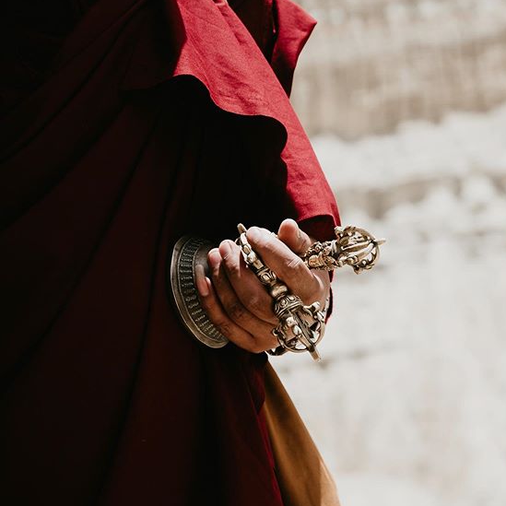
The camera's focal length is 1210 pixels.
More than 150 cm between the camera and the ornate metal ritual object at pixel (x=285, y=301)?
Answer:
No.
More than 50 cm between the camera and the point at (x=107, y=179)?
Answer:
Yes.
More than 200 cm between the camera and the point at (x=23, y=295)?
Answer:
No.
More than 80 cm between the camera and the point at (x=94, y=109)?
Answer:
Yes.
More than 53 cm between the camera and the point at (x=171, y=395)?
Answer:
Yes.
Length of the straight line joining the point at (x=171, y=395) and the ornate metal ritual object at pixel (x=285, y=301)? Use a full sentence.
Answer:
The 3D distance between the point at (x=171, y=395) and the ornate metal ritual object at pixel (x=285, y=301) comes to 130 mm.
